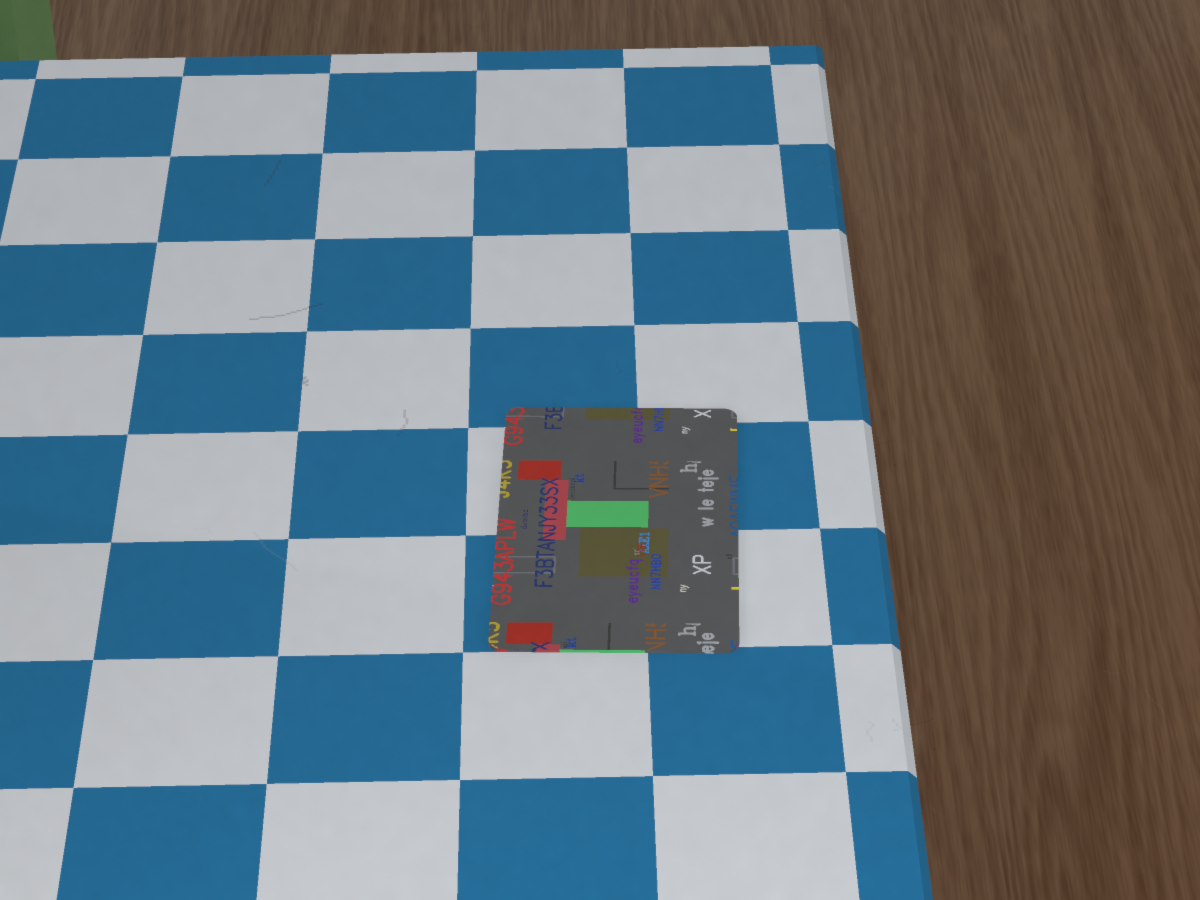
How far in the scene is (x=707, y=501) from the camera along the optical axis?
0.769 metres

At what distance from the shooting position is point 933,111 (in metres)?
2.646

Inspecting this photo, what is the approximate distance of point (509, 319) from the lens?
2.714 ft

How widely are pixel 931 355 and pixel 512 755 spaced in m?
1.712

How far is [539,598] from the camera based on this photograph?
0.743 meters

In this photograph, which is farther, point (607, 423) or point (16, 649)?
point (607, 423)

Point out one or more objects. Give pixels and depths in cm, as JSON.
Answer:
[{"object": "card", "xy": [617, 532], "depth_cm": 76.1}]

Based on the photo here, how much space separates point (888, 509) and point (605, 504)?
59.10 inches

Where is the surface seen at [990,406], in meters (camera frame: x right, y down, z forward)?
(0.269, -0.030, 2.345)

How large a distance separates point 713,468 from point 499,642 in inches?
3.01

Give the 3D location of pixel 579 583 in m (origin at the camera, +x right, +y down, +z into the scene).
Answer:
(-0.004, 0.029, 0.747)

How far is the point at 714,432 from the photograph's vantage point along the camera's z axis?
0.789 meters

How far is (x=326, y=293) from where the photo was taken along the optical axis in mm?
837

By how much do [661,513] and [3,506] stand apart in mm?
149

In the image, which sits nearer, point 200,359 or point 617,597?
point 617,597

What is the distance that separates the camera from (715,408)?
797 millimetres

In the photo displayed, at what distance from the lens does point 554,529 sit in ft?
2.500

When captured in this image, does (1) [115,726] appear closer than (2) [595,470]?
Yes
